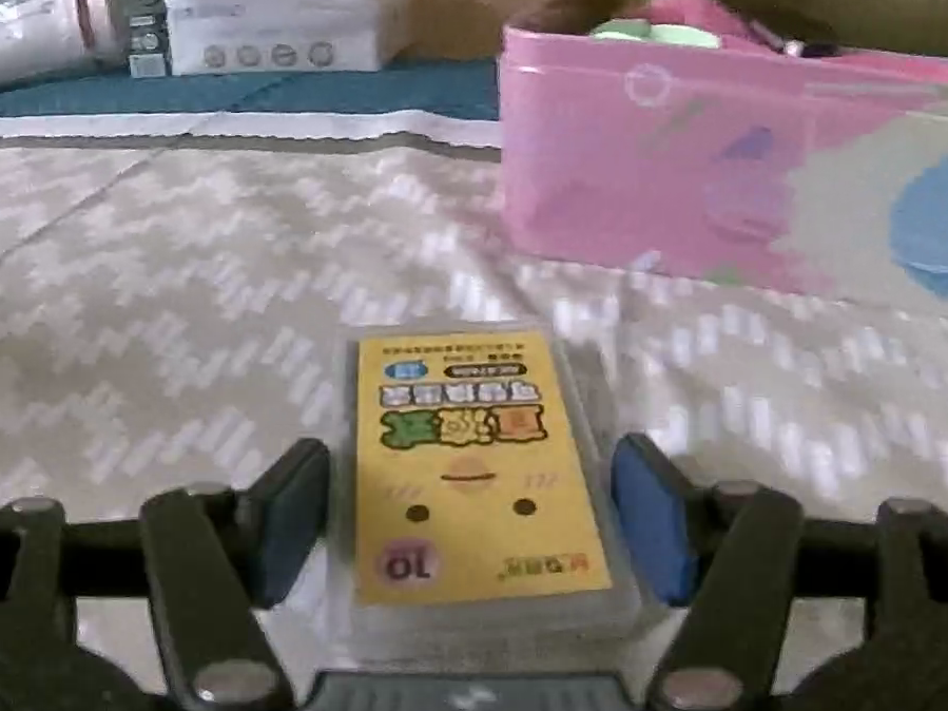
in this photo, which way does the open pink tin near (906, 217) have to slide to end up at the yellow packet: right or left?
left
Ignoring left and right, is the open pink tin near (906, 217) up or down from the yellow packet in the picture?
up
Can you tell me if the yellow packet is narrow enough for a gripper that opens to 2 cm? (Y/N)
N
